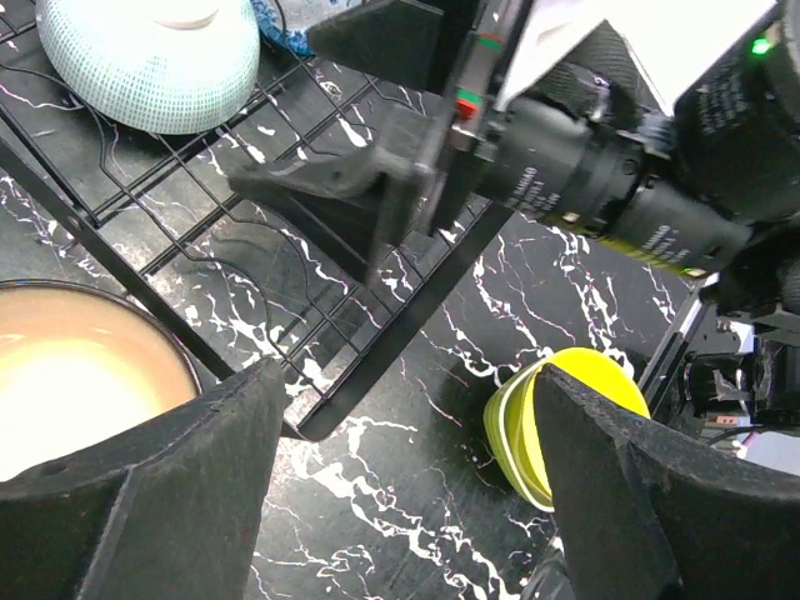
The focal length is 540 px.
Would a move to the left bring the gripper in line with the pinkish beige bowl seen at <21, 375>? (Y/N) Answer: Y
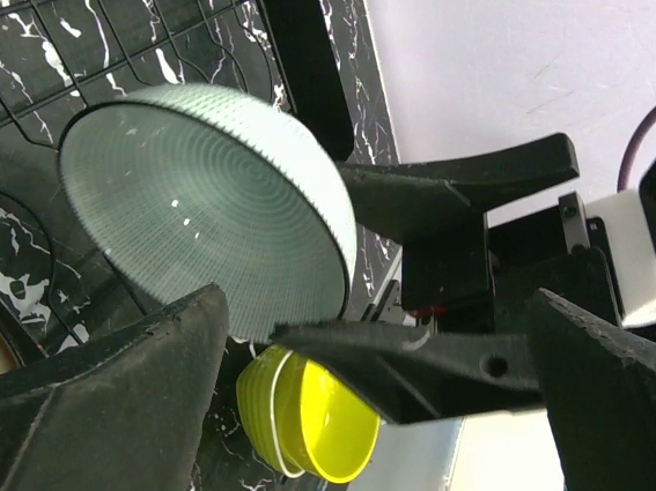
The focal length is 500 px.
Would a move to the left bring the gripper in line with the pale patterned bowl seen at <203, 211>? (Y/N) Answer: Y
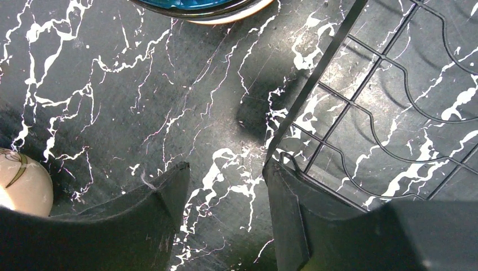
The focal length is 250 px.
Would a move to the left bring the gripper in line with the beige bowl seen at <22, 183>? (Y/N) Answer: Y
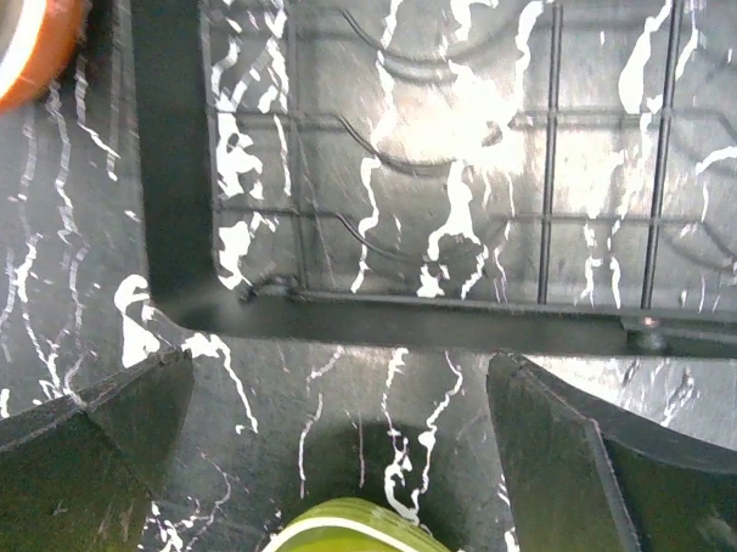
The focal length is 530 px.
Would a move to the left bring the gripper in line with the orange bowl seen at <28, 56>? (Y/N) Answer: Y
